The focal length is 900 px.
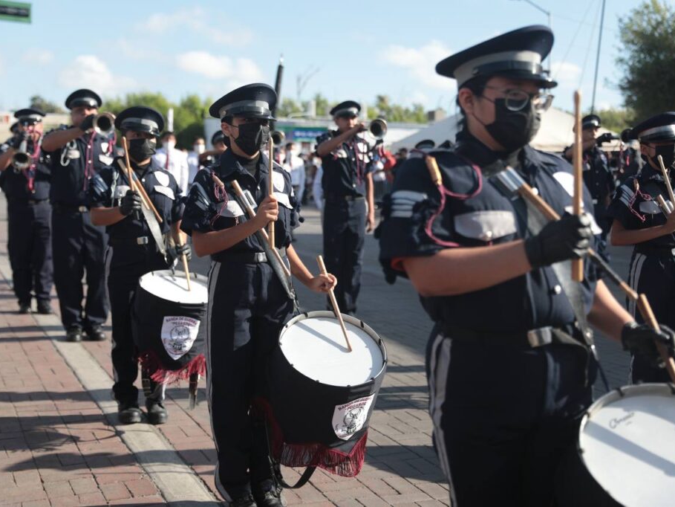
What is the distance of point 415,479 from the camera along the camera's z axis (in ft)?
16.7

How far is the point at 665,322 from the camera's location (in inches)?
232

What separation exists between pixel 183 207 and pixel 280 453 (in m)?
2.82

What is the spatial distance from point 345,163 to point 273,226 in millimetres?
5338

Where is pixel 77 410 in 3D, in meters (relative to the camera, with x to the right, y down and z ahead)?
(-1.87, 1.13, 6.48)

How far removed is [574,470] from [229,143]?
9.21ft

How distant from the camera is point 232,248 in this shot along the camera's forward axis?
450cm

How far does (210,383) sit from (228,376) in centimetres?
14

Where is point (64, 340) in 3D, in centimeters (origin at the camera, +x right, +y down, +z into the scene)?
(-268, 86, 886)

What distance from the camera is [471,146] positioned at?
2.94 metres

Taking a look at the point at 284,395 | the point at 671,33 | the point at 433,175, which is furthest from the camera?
the point at 671,33

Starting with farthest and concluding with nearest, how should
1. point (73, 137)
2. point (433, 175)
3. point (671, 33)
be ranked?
1. point (671, 33)
2. point (73, 137)
3. point (433, 175)

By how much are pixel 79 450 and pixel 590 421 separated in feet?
12.7

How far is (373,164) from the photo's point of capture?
33.5 feet

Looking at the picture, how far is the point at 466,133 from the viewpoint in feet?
9.83

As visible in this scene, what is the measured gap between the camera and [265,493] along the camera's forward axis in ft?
15.2

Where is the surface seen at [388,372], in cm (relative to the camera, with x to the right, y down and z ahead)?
(44, 102, 774)

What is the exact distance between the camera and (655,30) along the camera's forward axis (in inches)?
1343

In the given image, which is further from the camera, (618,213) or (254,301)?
(618,213)

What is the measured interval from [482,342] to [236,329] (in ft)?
6.24

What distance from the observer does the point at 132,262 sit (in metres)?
6.52

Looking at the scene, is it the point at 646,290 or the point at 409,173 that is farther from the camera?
the point at 646,290
